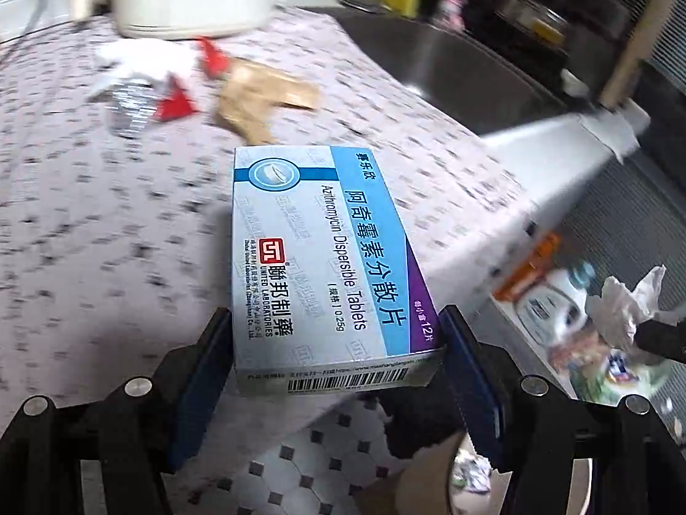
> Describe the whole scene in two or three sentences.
A black gripper holds a printed medicine box near the edge of a white counter with dark flecks. Crumpled wrappers lie on the counter near a metal sink. Below are a tiled floor, an open bin and some household items, including a white bottle.
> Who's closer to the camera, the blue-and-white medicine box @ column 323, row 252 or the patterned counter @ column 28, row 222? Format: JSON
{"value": "blue-and-white medicine box"}
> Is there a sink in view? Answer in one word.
Yes
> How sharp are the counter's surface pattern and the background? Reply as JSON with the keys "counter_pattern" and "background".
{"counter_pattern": "blurry", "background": "blurry"}
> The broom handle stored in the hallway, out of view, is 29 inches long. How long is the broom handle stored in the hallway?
The broom handle is 29 inches long.
